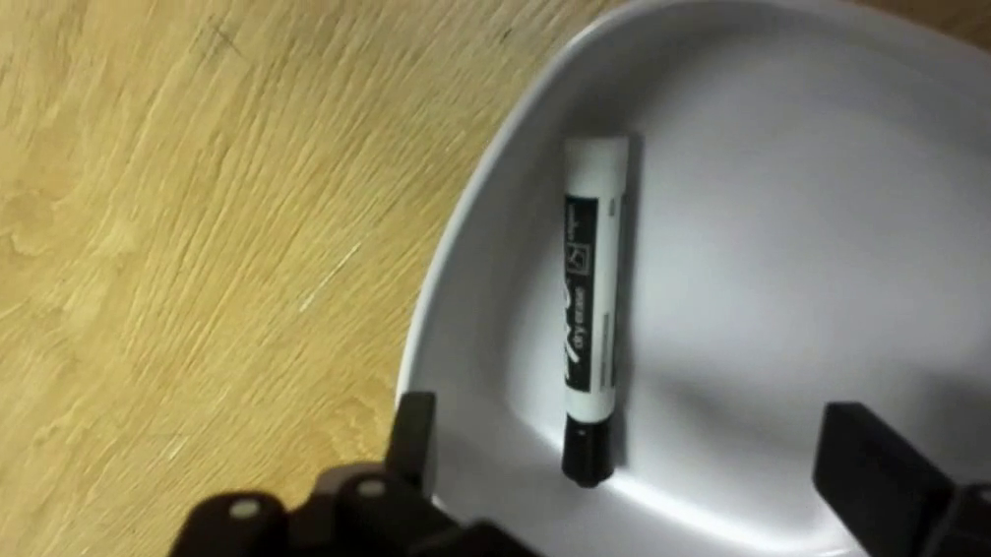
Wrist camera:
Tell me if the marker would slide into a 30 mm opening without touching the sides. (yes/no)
yes
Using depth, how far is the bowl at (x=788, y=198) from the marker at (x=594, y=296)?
roughly 62 mm
